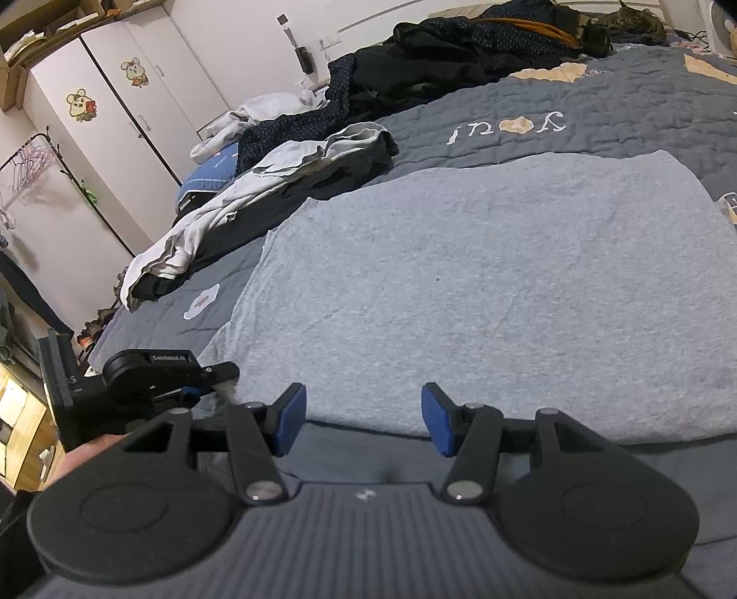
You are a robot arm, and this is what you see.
**Is the surface at (x=390, y=68) nearer the camera than the surface at (x=166, y=193) is? Return a boolean.**
True

**how far the surface at (x=441, y=584) from the surface at (x=326, y=174)
(Unit: inches)**
22.5

**What's the z-distance of the surface at (x=441, y=584) from the camera? (Unit: inches)**
1.4

**Next: the surface at (x=326, y=174) or the surface at (x=301, y=79), which is closer to the camera?**
surface at (x=326, y=174)

**how far the surface at (x=166, y=193) from the surface at (x=390, y=68)
(Unit: inches)**
69.3

**Tell me the distance from the camera to the surface at (x=131, y=304). (Unit: inches)**
24.0

